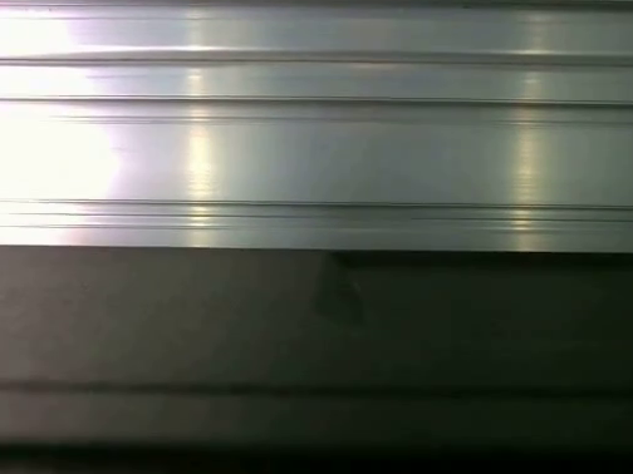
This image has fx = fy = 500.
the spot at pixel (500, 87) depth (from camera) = 18.8 cm
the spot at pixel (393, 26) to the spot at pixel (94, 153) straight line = 13.0 cm
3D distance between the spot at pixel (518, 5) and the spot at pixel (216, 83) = 12.0 cm
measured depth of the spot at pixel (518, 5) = 18.4 cm
